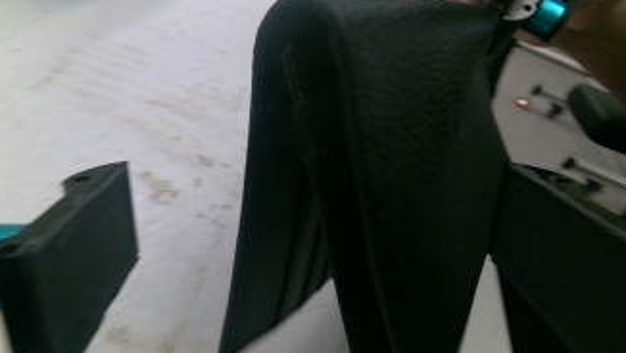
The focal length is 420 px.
Along the viewing axis, pixel (150, 23) lies beyond pixel (202, 148) by 6.8 cm.
The depth of pixel (171, 2) minus the depth of pixel (500, 0) comes out to 14.1 cm.
Checking pixel (154, 71) against pixel (561, 236), the farther from the camera turns out to be pixel (154, 71).
The estimated depth of pixel (93, 206) from the camera is 7.8 cm.
